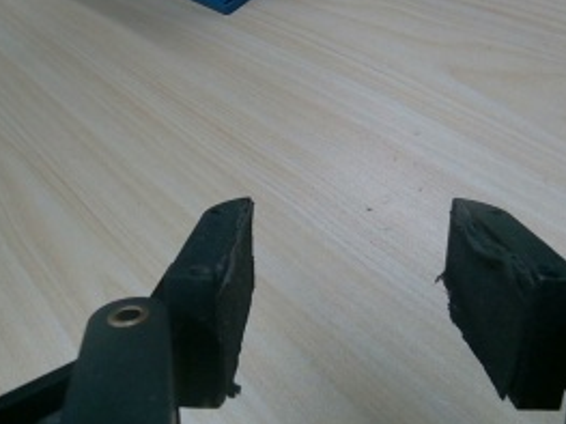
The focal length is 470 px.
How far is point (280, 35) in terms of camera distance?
0.862 ft

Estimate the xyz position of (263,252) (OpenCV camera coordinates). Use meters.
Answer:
(-0.007, 0.016, 0.184)

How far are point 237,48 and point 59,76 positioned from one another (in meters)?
0.11

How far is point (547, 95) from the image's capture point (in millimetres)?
199

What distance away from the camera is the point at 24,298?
0.20m

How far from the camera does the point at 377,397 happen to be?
0.15 meters

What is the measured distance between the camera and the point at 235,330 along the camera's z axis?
0.08 meters

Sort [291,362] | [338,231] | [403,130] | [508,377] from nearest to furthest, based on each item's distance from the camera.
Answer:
[508,377]
[291,362]
[338,231]
[403,130]

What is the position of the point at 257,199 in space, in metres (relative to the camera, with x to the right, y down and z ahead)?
(-0.011, -0.006, 0.200)

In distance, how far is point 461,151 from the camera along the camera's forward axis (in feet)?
0.63

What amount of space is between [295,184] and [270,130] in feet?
0.12

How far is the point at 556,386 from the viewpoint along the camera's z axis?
71mm

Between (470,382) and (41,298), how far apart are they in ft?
0.54

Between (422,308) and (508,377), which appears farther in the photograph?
(422,308)

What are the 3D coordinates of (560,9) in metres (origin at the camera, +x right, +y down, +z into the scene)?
(0.142, -0.104, 0.229)

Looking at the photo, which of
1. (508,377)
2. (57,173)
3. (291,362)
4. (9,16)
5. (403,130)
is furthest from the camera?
(9,16)

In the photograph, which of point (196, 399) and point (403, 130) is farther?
point (403, 130)

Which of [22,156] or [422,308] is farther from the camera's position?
[22,156]

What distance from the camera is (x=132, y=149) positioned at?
234 millimetres

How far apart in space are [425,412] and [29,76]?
0.29 m

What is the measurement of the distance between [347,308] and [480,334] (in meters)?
0.09

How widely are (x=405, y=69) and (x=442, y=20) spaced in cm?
4.3

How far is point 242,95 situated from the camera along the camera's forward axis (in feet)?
0.79
